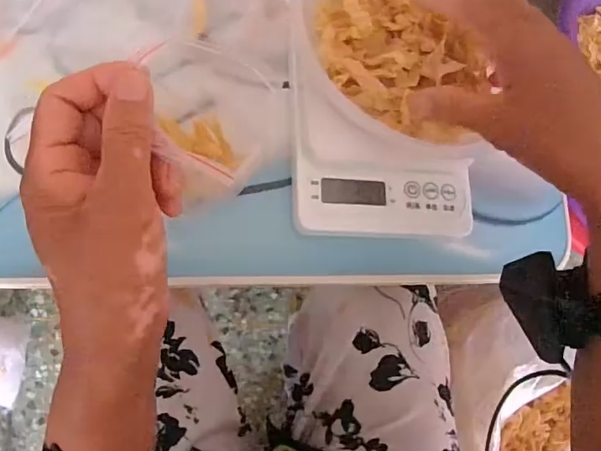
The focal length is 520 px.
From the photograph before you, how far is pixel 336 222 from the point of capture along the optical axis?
351 mm

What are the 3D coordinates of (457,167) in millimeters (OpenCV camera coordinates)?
(120, -45, 383)

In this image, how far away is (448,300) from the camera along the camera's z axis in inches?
22.08

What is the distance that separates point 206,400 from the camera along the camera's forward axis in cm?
41.6

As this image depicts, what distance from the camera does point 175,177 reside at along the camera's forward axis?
0.24 m

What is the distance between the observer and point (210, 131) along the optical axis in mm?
312

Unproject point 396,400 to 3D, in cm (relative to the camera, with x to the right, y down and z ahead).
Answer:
(8.5, 15.1, 42.8)

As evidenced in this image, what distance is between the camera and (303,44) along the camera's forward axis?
376 millimetres

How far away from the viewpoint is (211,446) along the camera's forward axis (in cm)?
40.6

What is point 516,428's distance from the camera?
0.60 metres

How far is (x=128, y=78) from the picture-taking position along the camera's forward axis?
21.9cm
